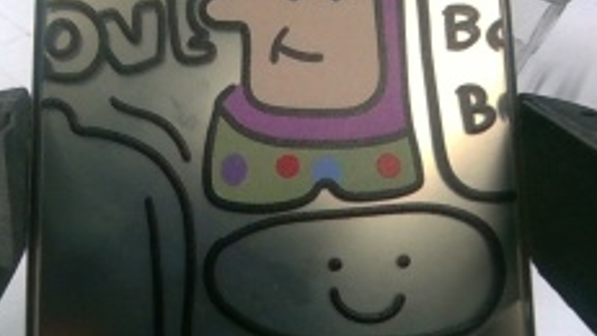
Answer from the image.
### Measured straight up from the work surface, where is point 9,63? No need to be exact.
0 centimeters

